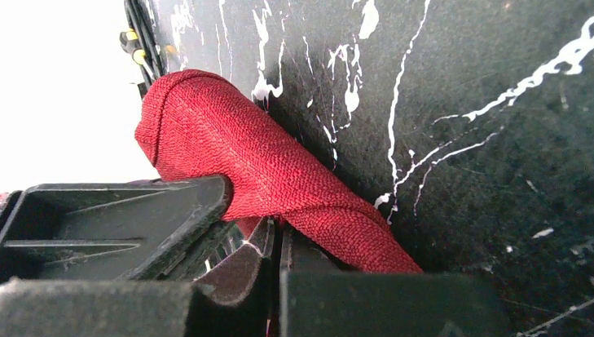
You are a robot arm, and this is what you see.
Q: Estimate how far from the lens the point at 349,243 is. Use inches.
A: Around 4in
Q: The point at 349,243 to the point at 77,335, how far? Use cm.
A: Around 7cm
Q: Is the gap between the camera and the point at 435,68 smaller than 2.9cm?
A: No
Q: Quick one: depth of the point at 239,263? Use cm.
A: Around 9cm
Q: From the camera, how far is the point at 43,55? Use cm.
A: Around 46cm
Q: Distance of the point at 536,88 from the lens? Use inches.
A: Around 2in
